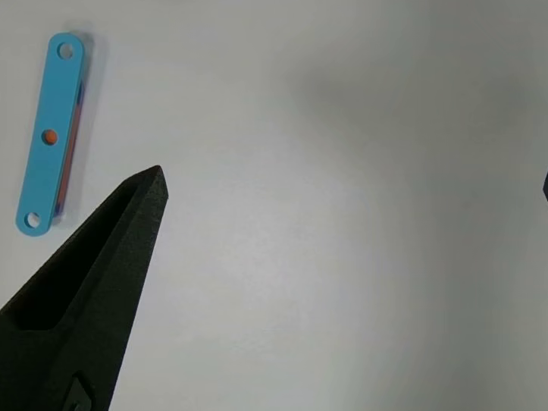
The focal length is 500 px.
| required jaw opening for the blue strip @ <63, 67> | 0.022 meters |
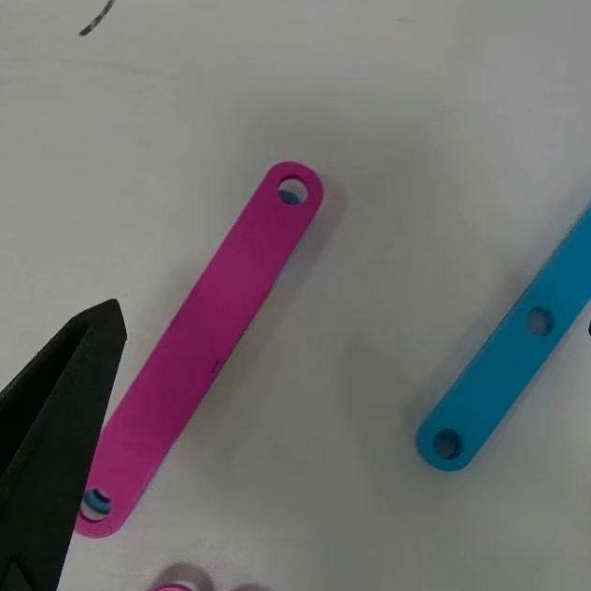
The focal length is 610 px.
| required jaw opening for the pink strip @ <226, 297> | 0.020 meters |
